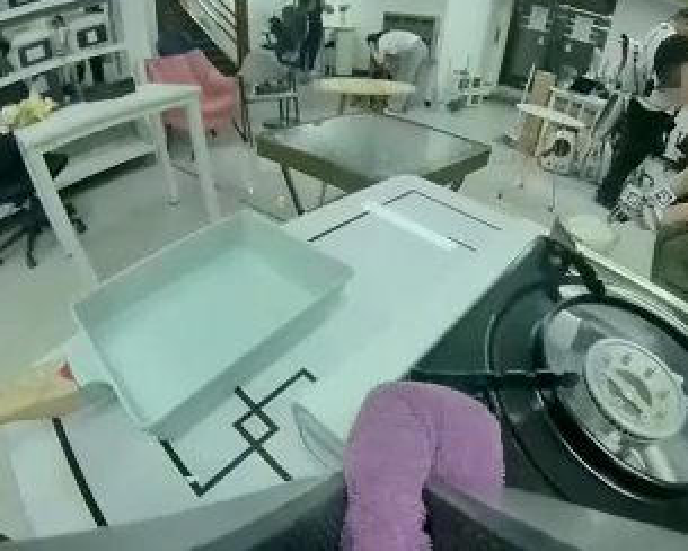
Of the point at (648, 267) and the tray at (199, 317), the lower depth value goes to the tray at (199, 317).
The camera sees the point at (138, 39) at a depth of two hundred fifty-nine centimetres.
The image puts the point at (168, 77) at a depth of two hundred eighty-seven centimetres.
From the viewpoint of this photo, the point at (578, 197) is two hundred sixty-three centimetres away.
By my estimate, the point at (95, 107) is one hundred forty centimetres from the camera.
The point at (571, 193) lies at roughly two hundred sixty-nine centimetres from the camera.
